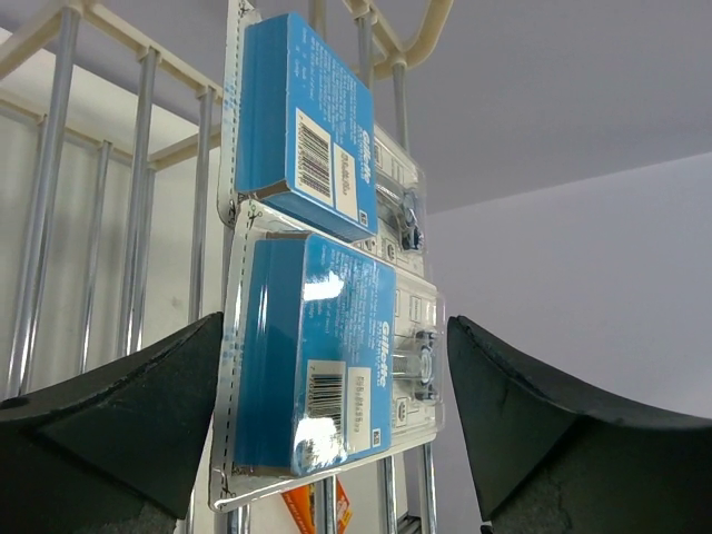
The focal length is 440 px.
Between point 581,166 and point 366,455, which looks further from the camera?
point 581,166

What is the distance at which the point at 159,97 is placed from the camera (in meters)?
0.554

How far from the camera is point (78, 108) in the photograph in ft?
1.559

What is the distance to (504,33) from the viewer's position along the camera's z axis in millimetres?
480

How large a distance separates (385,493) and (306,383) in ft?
0.425

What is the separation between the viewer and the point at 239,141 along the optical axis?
0.544 feet

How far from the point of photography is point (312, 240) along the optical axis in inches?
6.07

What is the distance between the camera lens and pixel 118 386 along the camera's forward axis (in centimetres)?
8.4

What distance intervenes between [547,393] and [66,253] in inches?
19.41

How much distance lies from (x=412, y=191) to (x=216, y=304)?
1.309 ft

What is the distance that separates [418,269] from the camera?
29.7 cm

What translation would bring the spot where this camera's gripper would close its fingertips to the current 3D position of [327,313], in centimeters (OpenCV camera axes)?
(-0.4, -0.2, 0.8)

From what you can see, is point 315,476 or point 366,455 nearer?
point 315,476

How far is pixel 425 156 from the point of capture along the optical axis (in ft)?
2.561

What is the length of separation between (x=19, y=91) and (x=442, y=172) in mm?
667

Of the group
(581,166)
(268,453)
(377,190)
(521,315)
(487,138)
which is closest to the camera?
(268,453)

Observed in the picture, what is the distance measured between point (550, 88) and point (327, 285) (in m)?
0.574

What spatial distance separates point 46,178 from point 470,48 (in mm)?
446

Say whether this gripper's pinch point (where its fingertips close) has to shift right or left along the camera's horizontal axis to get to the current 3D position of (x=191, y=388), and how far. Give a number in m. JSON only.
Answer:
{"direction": "left", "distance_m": 0.038}

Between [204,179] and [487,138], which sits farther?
[487,138]

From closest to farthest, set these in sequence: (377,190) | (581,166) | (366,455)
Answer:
1. (366,455)
2. (377,190)
3. (581,166)

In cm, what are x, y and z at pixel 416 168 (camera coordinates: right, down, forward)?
(4.5, -7.3, 31.0)

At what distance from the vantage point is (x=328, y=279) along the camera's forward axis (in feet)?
0.527

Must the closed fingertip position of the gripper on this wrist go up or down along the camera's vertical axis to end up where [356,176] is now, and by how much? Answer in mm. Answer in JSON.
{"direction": "up", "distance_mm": 62}

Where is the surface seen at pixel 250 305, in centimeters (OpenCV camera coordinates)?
(-3.5, 1.1, 14.7)

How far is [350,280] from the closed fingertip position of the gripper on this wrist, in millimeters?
28

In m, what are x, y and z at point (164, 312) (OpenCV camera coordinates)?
(-0.232, 0.049, 0.533)
